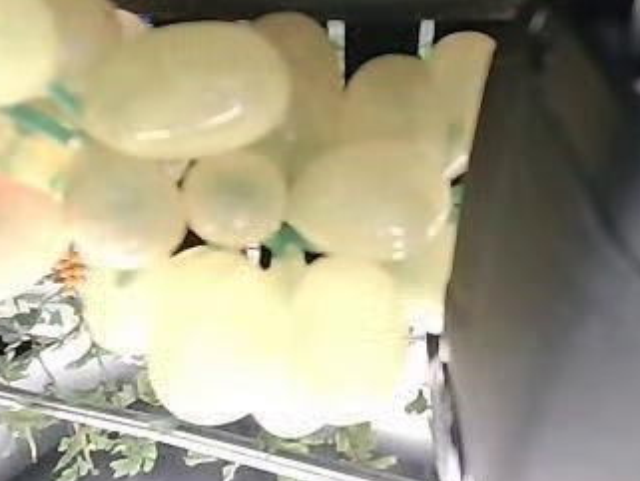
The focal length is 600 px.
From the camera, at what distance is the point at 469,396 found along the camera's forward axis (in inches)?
3.24

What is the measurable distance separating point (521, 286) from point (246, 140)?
4.8 centimetres

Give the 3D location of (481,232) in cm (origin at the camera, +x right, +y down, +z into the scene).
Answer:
(2.0, -0.1, 7.4)

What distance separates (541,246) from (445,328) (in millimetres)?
29

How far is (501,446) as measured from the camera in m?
0.08

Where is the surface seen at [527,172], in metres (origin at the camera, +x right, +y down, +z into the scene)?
(0.022, -0.007, 0.063)

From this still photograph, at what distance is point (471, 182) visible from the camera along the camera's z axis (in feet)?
0.25

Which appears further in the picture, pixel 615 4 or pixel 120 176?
pixel 120 176

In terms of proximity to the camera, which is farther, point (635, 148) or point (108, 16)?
point (108, 16)

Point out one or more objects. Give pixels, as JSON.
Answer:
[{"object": "grapes", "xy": [240, 310]}]

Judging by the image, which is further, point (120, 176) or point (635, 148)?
point (120, 176)

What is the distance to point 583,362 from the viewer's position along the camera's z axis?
6.2cm

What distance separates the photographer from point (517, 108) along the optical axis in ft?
0.21

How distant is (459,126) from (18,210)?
0.237ft

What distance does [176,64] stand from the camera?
89 mm

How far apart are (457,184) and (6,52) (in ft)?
0.22

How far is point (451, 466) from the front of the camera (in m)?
0.09

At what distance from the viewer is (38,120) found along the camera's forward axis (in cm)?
9.5
